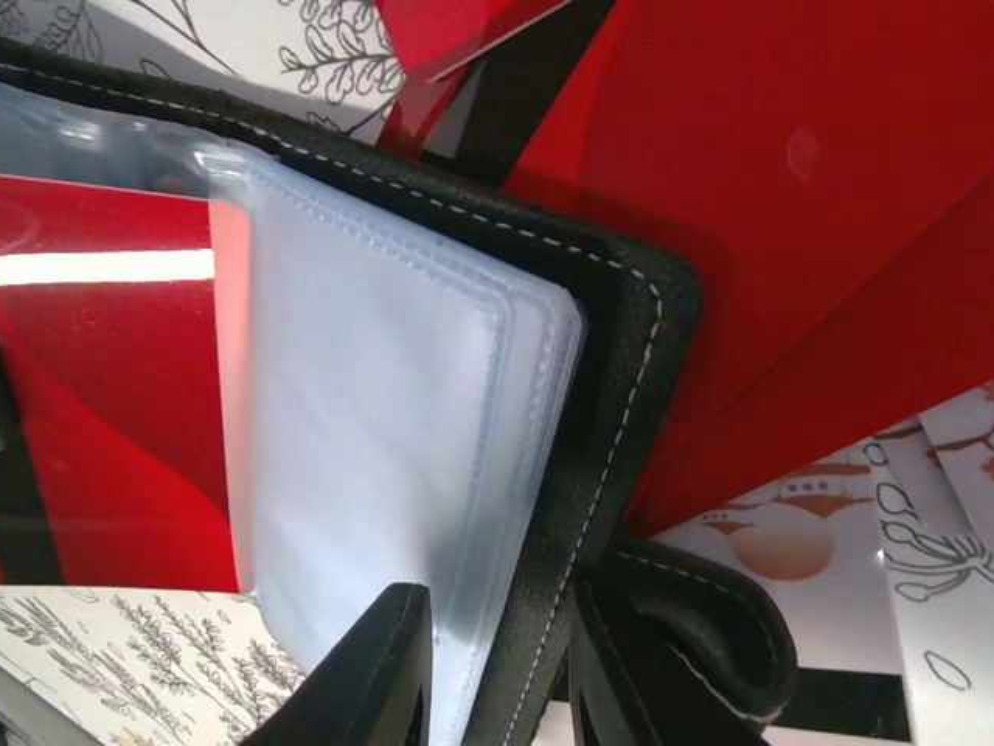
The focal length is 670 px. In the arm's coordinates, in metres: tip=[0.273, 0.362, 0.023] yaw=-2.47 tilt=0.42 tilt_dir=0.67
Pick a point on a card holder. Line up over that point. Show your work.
Card holder: pixel (576, 272)
Where the gripper would land: (509, 616)
Gap right in the picture ~ 0.008 m
Gap up in the picture ~ 0.050 m
Picture right, in the arm's axes = (cos(yaw), sin(yaw)) = (cos(-2.47), sin(-2.47)) = (-0.783, -0.622)
Picture up, in the arm's axes = (-sin(yaw), cos(yaw)) = (0.622, -0.783)
Move = gap right * picture right + gap up * picture up = 0.008 * (-0.783, -0.622) + 0.050 * (0.622, -0.783) = (0.025, -0.044) m
Goal = tip + move = (0.273, 0.362) + (0.025, -0.044) = (0.298, 0.318) m
Distance to move = sqrt(0.025**2 + (-0.044)**2) = 0.051 m
Lined up before moving (within 0.02 m)? 0.051 >= 0.02, so no
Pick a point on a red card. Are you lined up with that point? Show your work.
Red card: pixel (5, 257)
Where the gripper would land: (509, 616)
Gap right in the picture ~ -0.071 m
Gap up in the picture ~ 0.049 m
Picture right, in the arm's axes = (cos(yaw), sin(yaw)) = (cos(-2.47), sin(-2.47)) = (-0.783, -0.622)
Picture up, in the arm's axes = (-sin(yaw), cos(yaw)) = (0.622, -0.783)
Move = gap right * picture right + gap up * picture up = -0.071 * (-0.783, -0.622) + 0.049 * (0.622, -0.783) = (0.086, 0.006) m
Goal = tip + move = (0.273, 0.362) + (0.086, 0.006) = (0.359, 0.368) m
Distance to move = sqrt(0.086**2 + 0.006**2) = 0.086 m
Lined up (within 0.02 m)? 0.086 >= 0.02, so no
